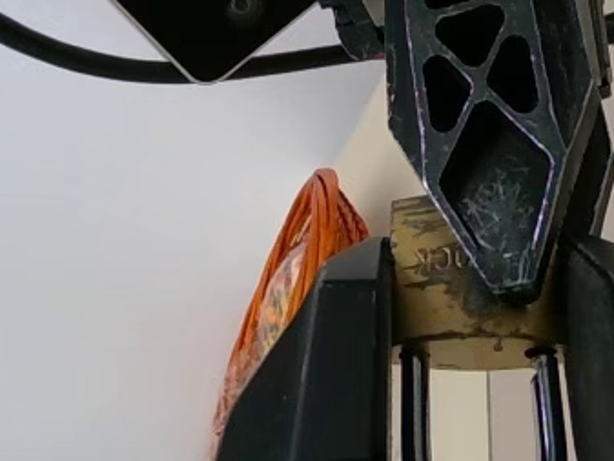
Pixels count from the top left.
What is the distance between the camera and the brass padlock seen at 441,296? 8.8 centimeters
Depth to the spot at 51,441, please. 62.7 centimeters
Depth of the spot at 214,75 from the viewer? 17.4 centimeters
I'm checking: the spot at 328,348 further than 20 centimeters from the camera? no
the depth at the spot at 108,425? 64.1 centimeters
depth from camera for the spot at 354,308 7.5 centimeters
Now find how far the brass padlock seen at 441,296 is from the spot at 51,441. 60.7 centimeters
